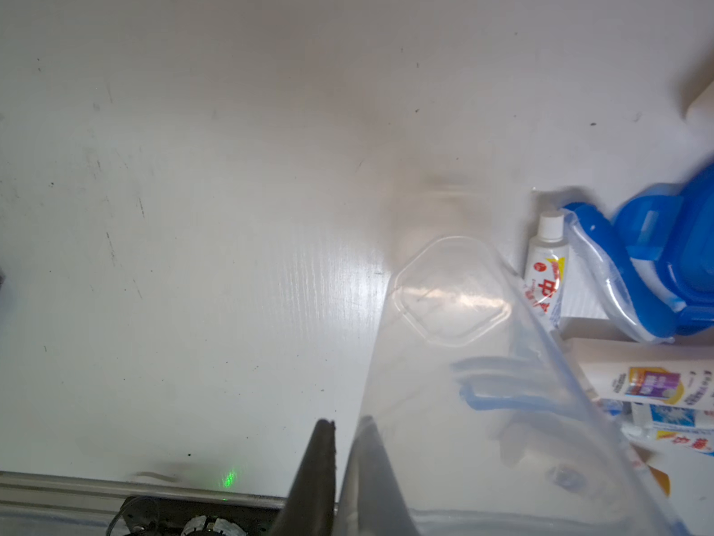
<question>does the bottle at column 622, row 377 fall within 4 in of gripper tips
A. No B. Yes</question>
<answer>A</answer>
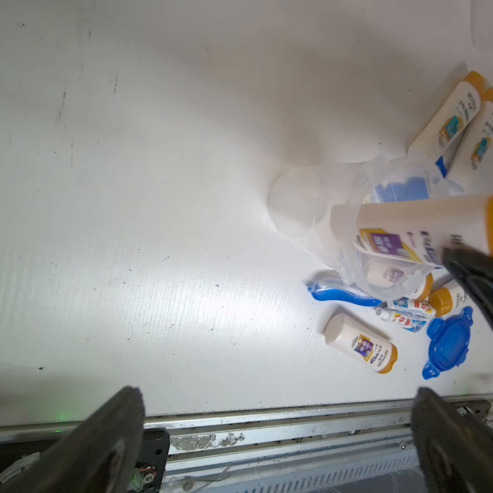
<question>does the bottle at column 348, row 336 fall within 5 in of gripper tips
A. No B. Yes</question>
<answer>A</answer>
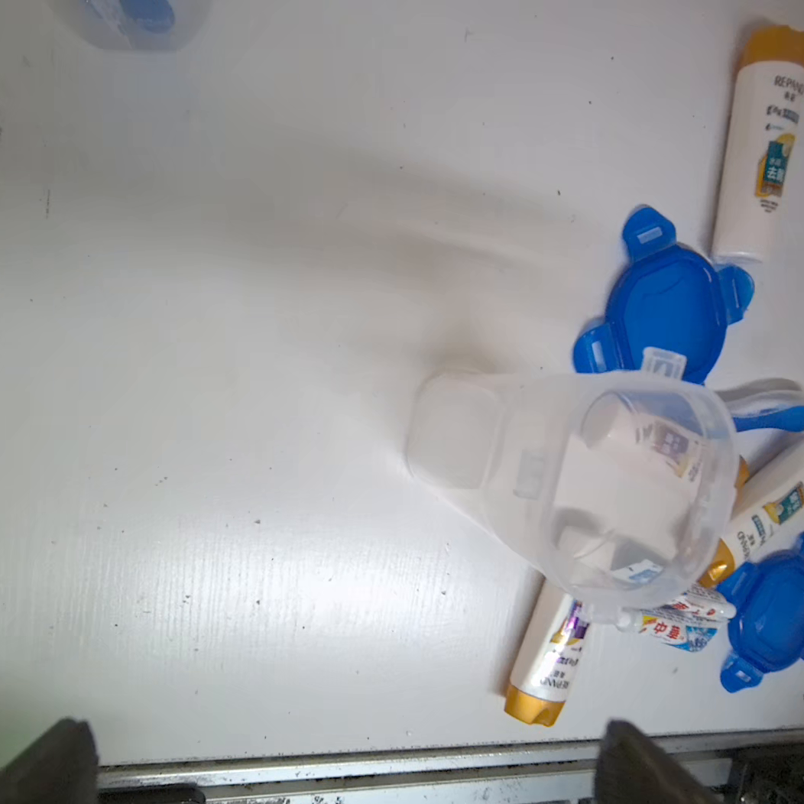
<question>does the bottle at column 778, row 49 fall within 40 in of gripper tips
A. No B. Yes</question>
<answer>B</answer>
